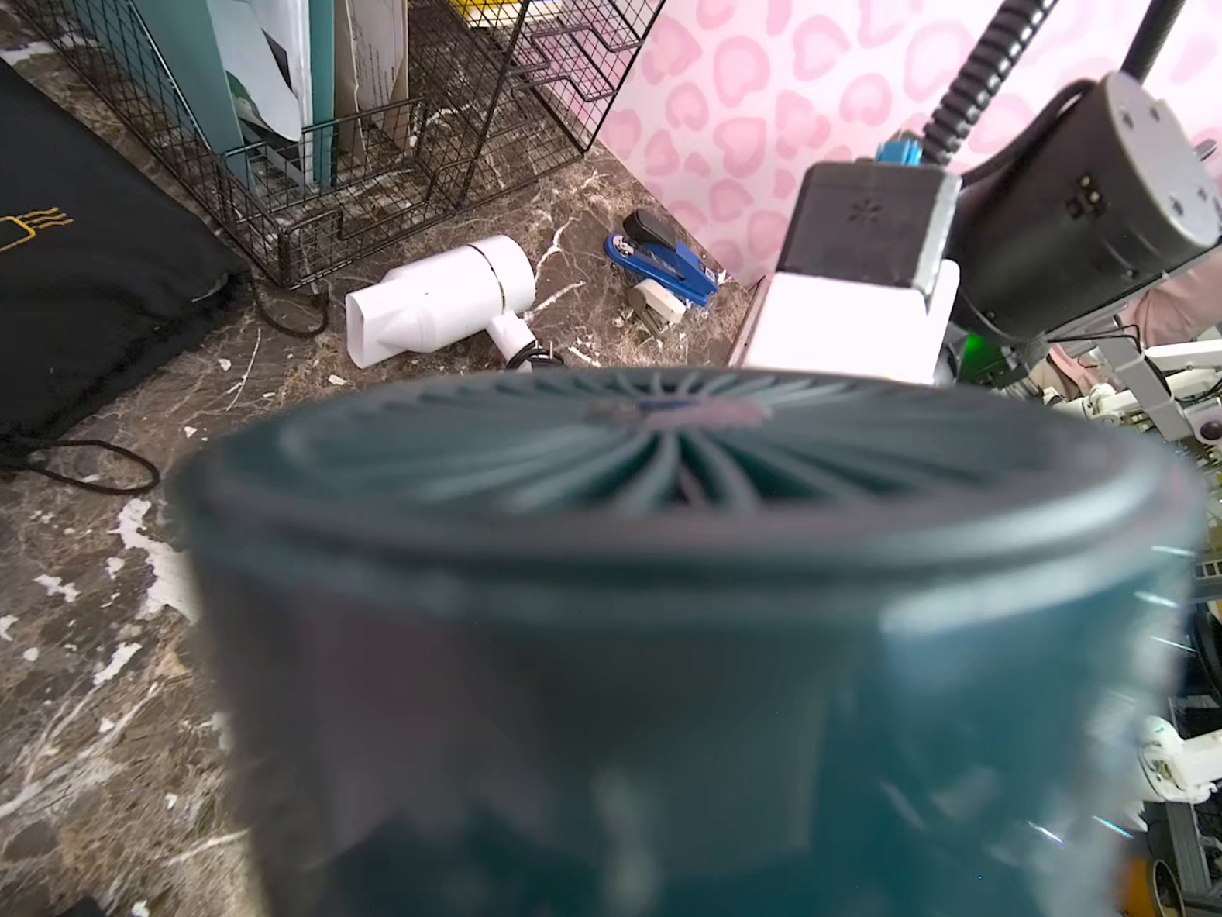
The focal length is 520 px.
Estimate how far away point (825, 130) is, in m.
0.647
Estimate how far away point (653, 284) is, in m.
0.606
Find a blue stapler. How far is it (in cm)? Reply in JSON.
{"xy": [644, 249], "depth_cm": 64.0}
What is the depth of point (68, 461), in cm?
31.2
